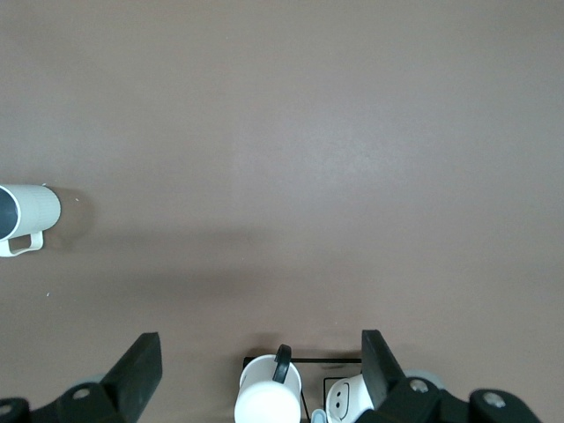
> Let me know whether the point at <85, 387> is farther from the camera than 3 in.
yes
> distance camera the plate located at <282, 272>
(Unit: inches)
not found
